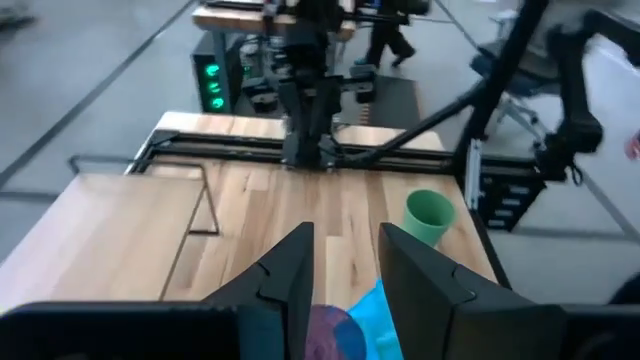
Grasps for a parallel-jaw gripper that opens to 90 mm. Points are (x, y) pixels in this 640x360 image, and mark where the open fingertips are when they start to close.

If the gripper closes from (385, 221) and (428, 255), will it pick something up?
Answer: No

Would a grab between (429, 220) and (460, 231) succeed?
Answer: Yes

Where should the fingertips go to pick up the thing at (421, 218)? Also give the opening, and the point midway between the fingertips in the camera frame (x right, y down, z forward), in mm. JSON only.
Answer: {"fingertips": [[392, 216], [435, 248]], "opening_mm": 89, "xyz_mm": [153, 82, 544]}

